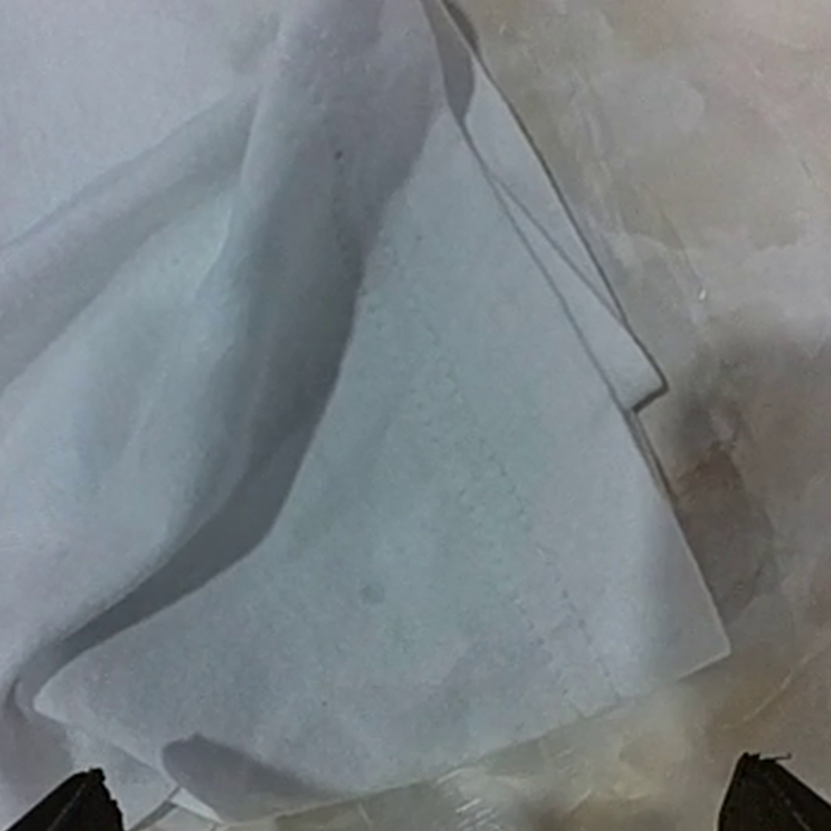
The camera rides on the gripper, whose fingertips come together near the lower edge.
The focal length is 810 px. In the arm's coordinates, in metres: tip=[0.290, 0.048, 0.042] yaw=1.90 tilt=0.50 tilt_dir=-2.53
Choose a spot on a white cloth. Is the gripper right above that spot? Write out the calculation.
White cloth: at (148, 370)
Spot straight below the gripper: (452, 737)
Gap right in the image: about -0.047 m
Gap up in the image: about 0.060 m
Image right, in the arm's axes = (cos(yaw), sin(yaw)) = (cos(1.90), sin(1.90)) = (-0.323, 0.946)
Image up, in the arm's axes = (-sin(yaw), cos(yaw)) = (-0.946, -0.323)
Move = gap right * image right + gap up * image up = -0.047 * (-0.323, 0.946) + 0.060 * (-0.946, -0.323) = (-0.042, -0.064) m
Goal = tip + move = (0.290, 0.048) + (-0.042, -0.064) = (0.248, -0.016) m
Distance to move = sqrt((-0.042)^2 + (-0.064)^2) = 0.077 m
Lined up (within 0.02 m)? 0.077 >= 0.02, so no
